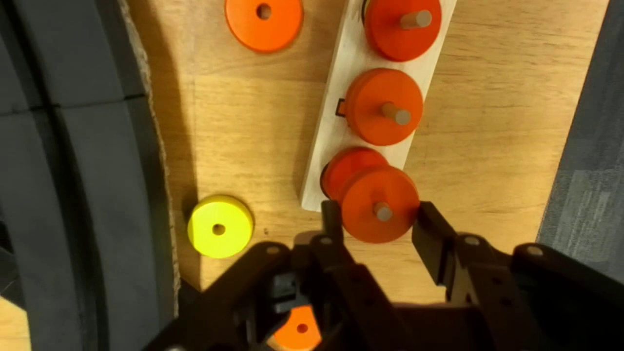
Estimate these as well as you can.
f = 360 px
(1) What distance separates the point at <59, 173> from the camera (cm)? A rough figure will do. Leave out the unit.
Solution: 15
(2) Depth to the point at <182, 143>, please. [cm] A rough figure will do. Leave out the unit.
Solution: 20
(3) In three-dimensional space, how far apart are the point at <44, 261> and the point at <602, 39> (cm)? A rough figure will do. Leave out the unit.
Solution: 153
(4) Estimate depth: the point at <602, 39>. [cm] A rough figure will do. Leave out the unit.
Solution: 116
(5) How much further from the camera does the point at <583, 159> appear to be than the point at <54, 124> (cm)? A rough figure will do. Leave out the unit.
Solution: 115
